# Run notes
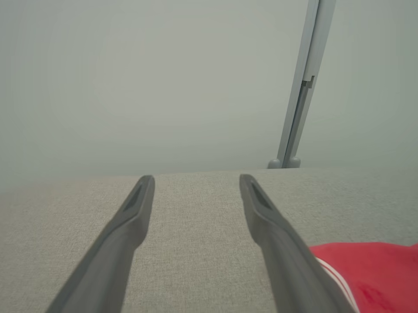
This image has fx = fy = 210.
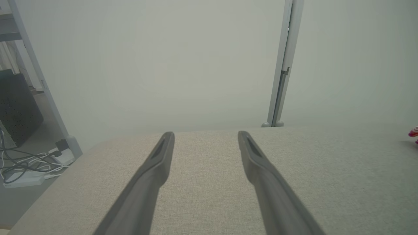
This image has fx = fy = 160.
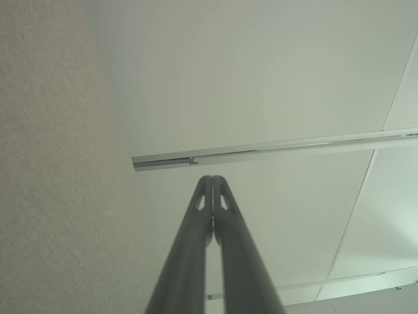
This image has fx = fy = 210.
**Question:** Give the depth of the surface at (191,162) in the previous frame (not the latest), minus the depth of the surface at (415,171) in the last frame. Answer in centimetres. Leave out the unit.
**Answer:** -46.9

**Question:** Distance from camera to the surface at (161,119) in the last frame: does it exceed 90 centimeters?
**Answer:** Nope.

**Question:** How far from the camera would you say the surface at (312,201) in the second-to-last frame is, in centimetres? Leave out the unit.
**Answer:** 25.4

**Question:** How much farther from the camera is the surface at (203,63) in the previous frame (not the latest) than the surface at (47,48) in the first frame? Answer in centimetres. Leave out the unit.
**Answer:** 17.1

